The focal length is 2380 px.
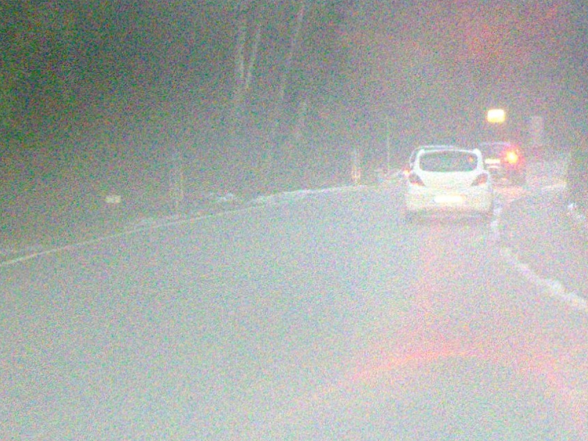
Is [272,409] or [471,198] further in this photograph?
[471,198]

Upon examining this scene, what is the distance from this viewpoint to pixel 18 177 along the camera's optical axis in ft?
143

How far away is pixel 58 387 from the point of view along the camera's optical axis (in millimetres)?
14552

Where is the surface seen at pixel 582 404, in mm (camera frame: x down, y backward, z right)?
(1099, -14414, 1737)

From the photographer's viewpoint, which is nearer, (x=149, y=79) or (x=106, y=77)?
(x=106, y=77)

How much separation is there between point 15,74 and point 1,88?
39.6 inches

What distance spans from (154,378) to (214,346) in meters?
2.31

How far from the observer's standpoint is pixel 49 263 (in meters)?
29.3

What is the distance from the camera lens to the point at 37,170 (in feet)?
147

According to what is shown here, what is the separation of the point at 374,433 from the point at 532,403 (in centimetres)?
197

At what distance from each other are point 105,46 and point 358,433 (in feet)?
123

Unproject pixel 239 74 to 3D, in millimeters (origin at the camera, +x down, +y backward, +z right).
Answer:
(-4633, -75693, -1720)

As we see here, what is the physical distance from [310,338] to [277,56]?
5725cm

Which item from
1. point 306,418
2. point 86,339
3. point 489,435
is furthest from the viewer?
point 86,339

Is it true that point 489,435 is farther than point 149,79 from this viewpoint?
No

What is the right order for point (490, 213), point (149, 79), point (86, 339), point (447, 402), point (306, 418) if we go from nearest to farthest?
point (306, 418), point (447, 402), point (86, 339), point (490, 213), point (149, 79)

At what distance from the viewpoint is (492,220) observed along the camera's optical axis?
4580 centimetres

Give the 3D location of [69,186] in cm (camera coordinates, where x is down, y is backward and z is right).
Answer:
(-70, -4967, -468)

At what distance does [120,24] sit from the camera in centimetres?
5042

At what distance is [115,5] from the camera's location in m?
48.0

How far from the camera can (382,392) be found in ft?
47.8

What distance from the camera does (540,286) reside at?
2525 centimetres

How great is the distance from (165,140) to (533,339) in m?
43.5
